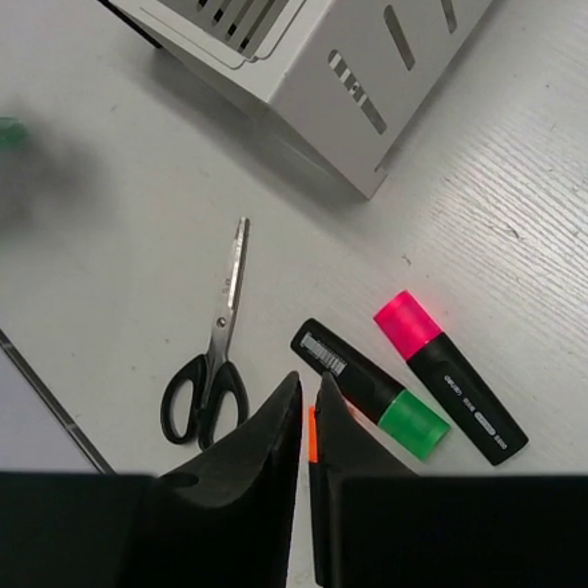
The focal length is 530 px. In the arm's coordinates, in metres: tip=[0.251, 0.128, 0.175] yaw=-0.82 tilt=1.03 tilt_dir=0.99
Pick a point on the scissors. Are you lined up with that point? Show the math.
Scissors: pixel (213, 352)
Going straight down, the gripper lands at: (420, 380)
Gap right in the image ≈ -0.141 m
Gap up in the image ≈ 0.017 m
Image right, in the arm's axes = (cos(yaw), sin(yaw)) = (cos(-0.82), sin(-0.82)) = (0.682, -0.731)
Image up, in the arm's axes = (-sin(yaw), cos(yaw)) = (0.731, 0.682)
Move = gap right × image right + gap up × image up = -0.141 × (0.682, -0.731) + 0.017 × (0.731, 0.682) = (-0.084, 0.115) m
Goal = tip + move = (0.251, 0.128) + (-0.084, 0.115) = (0.167, 0.243) m
Distance to move = √((-0.084)² + 0.115²) = 0.142 m
Lined up (within 0.02 m)? 0.142 ≥ 0.02, so no
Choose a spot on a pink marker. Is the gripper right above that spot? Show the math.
Pink marker: pixel (444, 377)
Going straight down, the gripper lands at: (420, 380)
Gap right in the image ≈ 0.013 m
Gap up in the image ≈ 0.003 m
Image right, in the arm's axes = (cos(yaw), sin(yaw)) = (cos(-0.82), sin(-0.82)) = (0.682, -0.731)
Image up, in the arm's axes = (-sin(yaw), cos(yaw)) = (0.731, 0.682)
Move = gap right × image right + gap up × image up = 0.013 × (0.682, -0.731) + 0.003 × (0.731, 0.682) = (0.011, -0.007) m
Goal = tip + move = (0.251, 0.128) + (0.011, -0.007) = (0.262, 0.121) m
Distance to move = √(0.011² + (-0.007)²) = 0.013 m
Lined up (within 0.02 m)? 0.013 < 0.02, so yes
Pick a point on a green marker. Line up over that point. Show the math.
Green marker: pixel (372, 390)
Going straight down, the gripper lands at: (420, 380)
Gap right in the image ≈ -0.027 m
Gap up in the image ≈ -0.006 m
Image right, in the arm's axes = (cos(yaw), sin(yaw)) = (cos(-0.82), sin(-0.82)) = (0.682, -0.731)
Image up, in the arm's axes = (-sin(yaw), cos(yaw)) = (0.731, 0.682)
Move = gap right × image right + gap up × image up = -0.027 × (0.682, -0.731) + (-0.006) × (0.731, 0.682) = (-0.023, 0.016) m
Goal = tip + move = (0.251, 0.128) + (-0.023, 0.016) = (0.228, 0.144) m
Distance to move = √((-0.023)² + 0.016²) = 0.028 m
Lined up already (within 0.02 m)? 0.028 ≥ 0.02, so no
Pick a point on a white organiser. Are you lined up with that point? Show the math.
White organiser: pixel (306, 62)
Going straight down, the gripper lands at: (420, 380)
Gap right in the image ≈ -0.020 m
Gap up in the image ≈ 0.125 m
Image right, in the arm's axes = (cos(yaw), sin(yaw)) = (cos(-0.82), sin(-0.82)) = (0.682, -0.731)
Image up, in the arm's axes = (-sin(yaw), cos(yaw)) = (0.731, 0.682)
Move = gap right × image right + gap up × image up = -0.020 × (0.682, -0.731) + 0.125 × (0.731, 0.682) = (0.078, 0.100) m
Goal = tip + move = (0.251, 0.128) + (0.078, 0.100) = (0.329, 0.228) m
Distance to move = √(0.078² + 0.100²) = 0.127 m
Lined up (within 0.02 m)? 0.127 ≥ 0.02, so no
